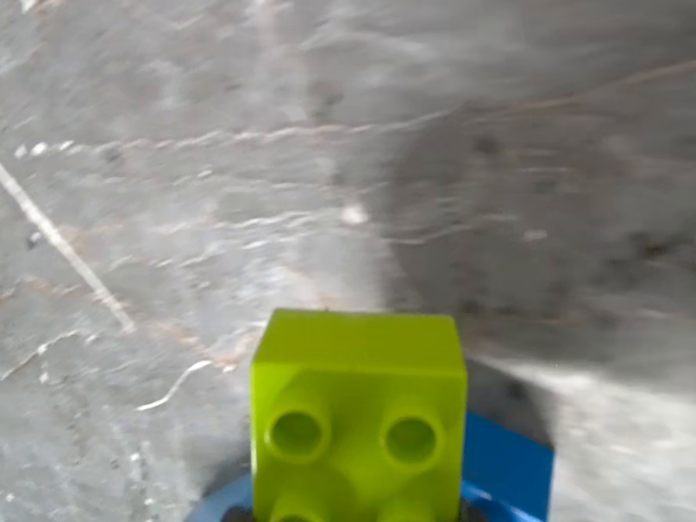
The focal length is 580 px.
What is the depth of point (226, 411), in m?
0.152
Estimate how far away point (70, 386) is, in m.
0.174
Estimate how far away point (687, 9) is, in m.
0.090
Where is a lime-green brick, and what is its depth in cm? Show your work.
Position in the image: (356, 380)
Endpoints: (255, 515), (457, 515)
Apparent span = 457 − 255 = 202 px
Physical span ≈ 3.0 cm
Depth = focal length × physical span ÷ apparent span = 580 × 3.0 ÷ 202 = 8.6 cm
